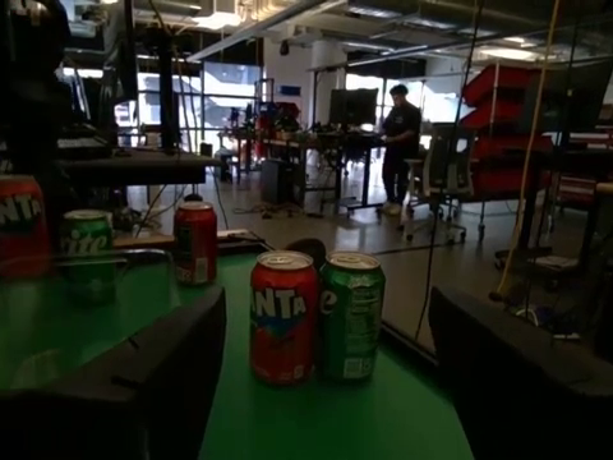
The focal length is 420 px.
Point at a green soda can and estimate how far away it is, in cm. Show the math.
Pixel: (87, 240)
Endpoints: (84, 209), (92, 302)
Size in pixels = √((92 − 84)² + (302 − 209)²) = 93 px
Physical size ≈ 12.5 cm
Distance from the camera = focal length × physical size ÷ size in pixels = 420 × 12.5 ÷ 93 = 56.5 cm
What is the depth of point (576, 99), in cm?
278.3
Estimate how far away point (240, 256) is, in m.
0.803
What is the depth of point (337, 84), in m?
5.472
